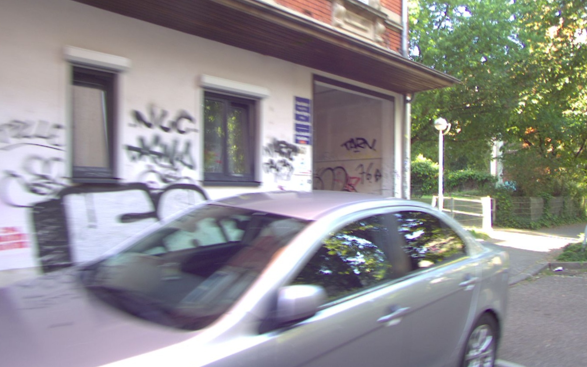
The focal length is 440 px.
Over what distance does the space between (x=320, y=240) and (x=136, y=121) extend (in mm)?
2858

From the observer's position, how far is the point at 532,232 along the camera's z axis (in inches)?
567

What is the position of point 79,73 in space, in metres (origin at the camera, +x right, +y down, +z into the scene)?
(-2.66, -1.31, 5.36)

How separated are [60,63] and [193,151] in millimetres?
1889

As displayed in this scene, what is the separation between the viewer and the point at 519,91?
13.9m

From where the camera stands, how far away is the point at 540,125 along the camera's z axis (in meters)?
22.7

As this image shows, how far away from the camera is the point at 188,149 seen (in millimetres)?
5895

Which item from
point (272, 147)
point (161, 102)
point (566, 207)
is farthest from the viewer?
point (566, 207)

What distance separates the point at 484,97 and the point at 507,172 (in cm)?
485

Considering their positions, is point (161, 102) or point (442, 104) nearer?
point (161, 102)

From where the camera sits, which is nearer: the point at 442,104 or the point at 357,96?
the point at 357,96

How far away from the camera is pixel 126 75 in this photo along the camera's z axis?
5330 millimetres

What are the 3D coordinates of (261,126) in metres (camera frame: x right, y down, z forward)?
(-0.50, -0.86, 6.80)

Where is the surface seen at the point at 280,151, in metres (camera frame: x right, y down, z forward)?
(-0.22, -0.49, 7.04)

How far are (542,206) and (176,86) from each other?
633 inches

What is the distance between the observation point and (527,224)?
16142 millimetres

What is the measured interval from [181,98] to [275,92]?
1.73 meters

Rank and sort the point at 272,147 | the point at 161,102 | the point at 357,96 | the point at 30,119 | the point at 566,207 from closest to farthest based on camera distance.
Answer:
the point at 30,119, the point at 161,102, the point at 272,147, the point at 357,96, the point at 566,207

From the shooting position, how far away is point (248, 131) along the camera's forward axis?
689cm

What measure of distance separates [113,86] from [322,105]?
634 cm

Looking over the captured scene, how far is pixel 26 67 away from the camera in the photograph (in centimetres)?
458

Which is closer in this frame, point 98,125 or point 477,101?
point 98,125

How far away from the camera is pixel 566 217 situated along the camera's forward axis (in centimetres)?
1842
